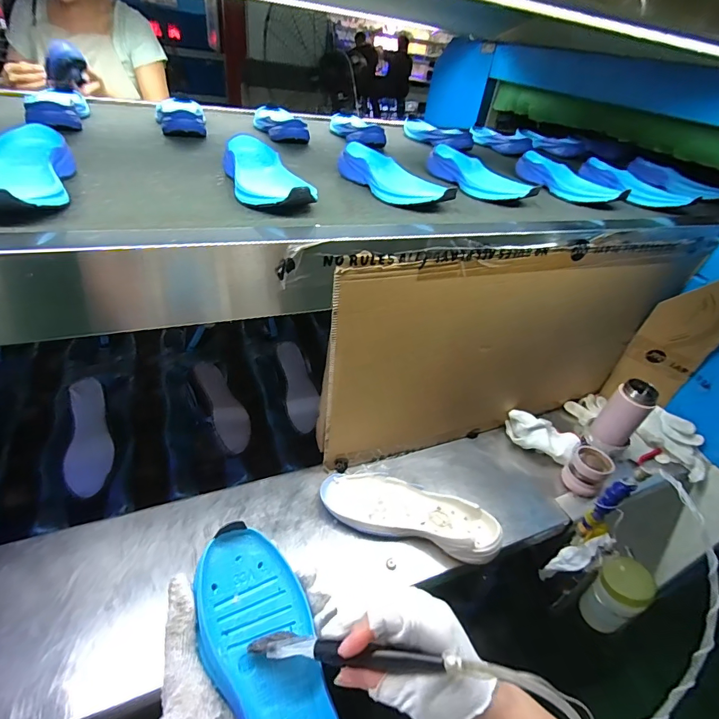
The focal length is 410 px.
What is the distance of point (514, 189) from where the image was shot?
67.1cm

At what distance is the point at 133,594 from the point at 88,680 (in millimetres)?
92

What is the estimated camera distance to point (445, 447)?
0.805 meters

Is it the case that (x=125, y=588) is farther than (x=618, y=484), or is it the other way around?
(x=618, y=484)

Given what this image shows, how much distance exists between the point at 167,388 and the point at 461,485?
24.69 inches

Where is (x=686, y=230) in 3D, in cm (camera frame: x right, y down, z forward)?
(58.8, -23.2, 73.7)

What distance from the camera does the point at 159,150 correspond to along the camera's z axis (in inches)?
26.96

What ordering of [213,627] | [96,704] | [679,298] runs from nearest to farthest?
1. [213,627]
2. [96,704]
3. [679,298]

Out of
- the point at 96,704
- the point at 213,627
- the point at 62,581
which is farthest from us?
the point at 62,581

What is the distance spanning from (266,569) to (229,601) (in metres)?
0.039

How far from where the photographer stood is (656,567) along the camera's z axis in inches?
39.66

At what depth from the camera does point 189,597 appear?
0.325m

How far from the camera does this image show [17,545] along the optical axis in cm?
56.7

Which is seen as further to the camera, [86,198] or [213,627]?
[86,198]

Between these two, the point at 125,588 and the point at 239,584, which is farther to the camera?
the point at 125,588

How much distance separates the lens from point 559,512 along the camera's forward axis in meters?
0.731

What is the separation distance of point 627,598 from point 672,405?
1.483 feet

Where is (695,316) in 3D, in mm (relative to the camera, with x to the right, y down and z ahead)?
(628, -80, 765)

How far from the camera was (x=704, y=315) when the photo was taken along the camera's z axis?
0.753 metres

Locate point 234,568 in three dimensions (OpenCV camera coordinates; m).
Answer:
(-0.109, 0.181, 0.356)

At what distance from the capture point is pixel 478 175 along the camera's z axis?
2.414 ft

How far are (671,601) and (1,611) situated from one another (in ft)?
4.666

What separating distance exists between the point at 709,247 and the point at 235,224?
853 mm
